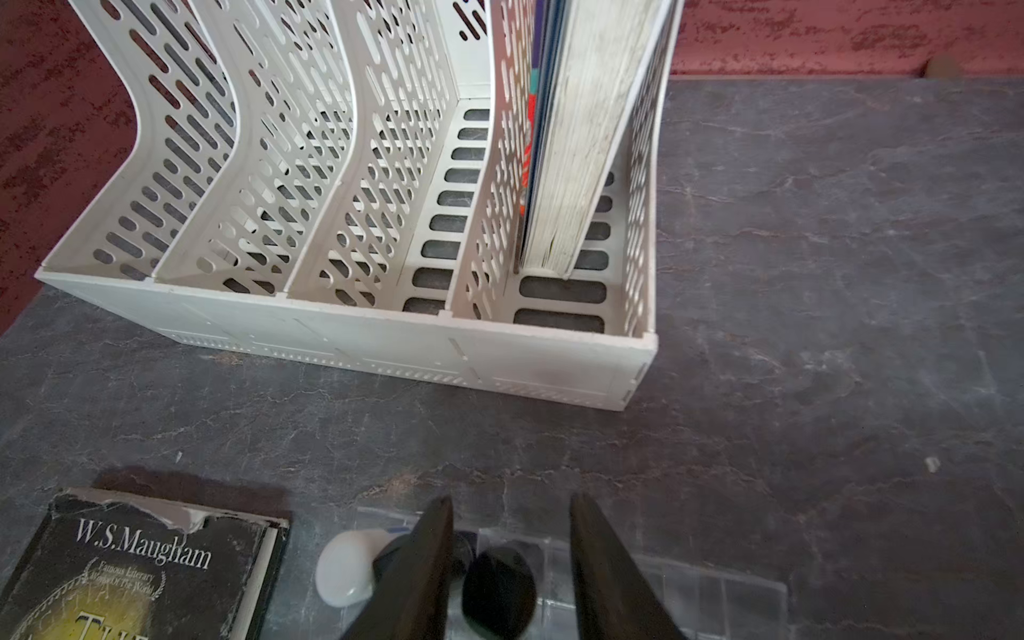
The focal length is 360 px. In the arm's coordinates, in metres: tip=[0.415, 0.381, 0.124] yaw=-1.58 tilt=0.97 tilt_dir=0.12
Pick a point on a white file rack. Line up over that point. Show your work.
White file rack: pixel (387, 344)
Where the gripper would land: (543, 521)
Offset right in the image ≈ -0.069 m
Offset up in the image ≈ 0.071 m
Image right, in the arm's axes = (cos(yaw), sin(yaw)) = (cos(-1.58), sin(-1.58)) = (-0.009, -1.000)
Image up, in the arm's axes = (-sin(yaw), cos(yaw)) = (1.000, -0.009)
Move = offset right * image right + offset up * image up = -0.069 * (-0.009, -1.000) + 0.071 * (1.000, -0.009) = (0.072, 0.068) m
Target = tip + move = (0.415, 0.381) + (0.072, 0.068) = (0.487, 0.449) m
Length of the move = sqrt(0.072^2 + 0.068^2) = 0.099 m
Lined up before the move (within 0.02 m)? 0.099 >= 0.02, so no
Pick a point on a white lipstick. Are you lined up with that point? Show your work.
White lipstick: pixel (345, 568)
Where the gripper would land: (543, 521)
Offset right in the image ≈ -0.050 m
Offset up in the image ≈ -0.012 m
Image right, in the arm's axes = (cos(yaw), sin(yaw)) = (cos(-1.58), sin(-1.58)) = (-0.009, -1.000)
Image up, in the arm's axes = (-sin(yaw), cos(yaw)) = (1.000, -0.009)
Move = offset right * image right + offset up * image up = -0.050 * (-0.009, -1.000) + (-0.012) * (1.000, -0.009) = (-0.012, 0.050) m
Target = tip + move = (0.415, 0.381) + (-0.012, 0.050) = (0.403, 0.431) m
Length of the move = sqrt((-0.012)^2 + 0.050^2) = 0.051 m
Lined up (within 0.02 m)? 0.051 >= 0.02, so no
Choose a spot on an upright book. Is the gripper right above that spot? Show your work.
Upright book: pixel (581, 138)
Where the gripper would land: (543, 521)
Offset right in the image ≈ 0.031 m
Offset up in the image ≈ 0.133 m
Image right, in the arm's axes = (cos(yaw), sin(yaw)) = (cos(-1.58), sin(-1.58)) = (-0.009, -1.000)
Image up, in the arm's axes = (-sin(yaw), cos(yaw)) = (1.000, -0.009)
Move = offset right * image right + offset up * image up = 0.031 * (-0.009, -1.000) + 0.133 * (1.000, -0.009) = (0.133, -0.032) m
Target = tip + move = (0.415, 0.381) + (0.133, -0.032) = (0.548, 0.349) m
Length of the move = sqrt(0.133^2 + (-0.032)^2) = 0.137 m
Lined up (within 0.02 m)? 0.137 >= 0.02, so no
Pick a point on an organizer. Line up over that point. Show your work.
Organizer: pixel (721, 587)
Where the gripper would land: (543, 521)
Offset right in the image ≈ 0.081 m
Offset up in the image ≈ -0.024 m
Image right, in the arm's axes = (cos(yaw), sin(yaw)) = (cos(-1.58), sin(-1.58)) = (-0.009, -1.000)
Image up, in the arm's axes = (-sin(yaw), cos(yaw)) = (1.000, -0.009)
Move = offset right * image right + offset up * image up = 0.081 * (-0.009, -1.000) + (-0.024) * (1.000, -0.009) = (-0.025, -0.081) m
Target = tip + move = (0.415, 0.381) + (-0.025, -0.081) = (0.390, 0.300) m
Length of the move = sqrt((-0.025)^2 + (-0.081)^2) = 0.085 m
Lined up before the move (within 0.02 m)? 0.085 >= 0.02, so no
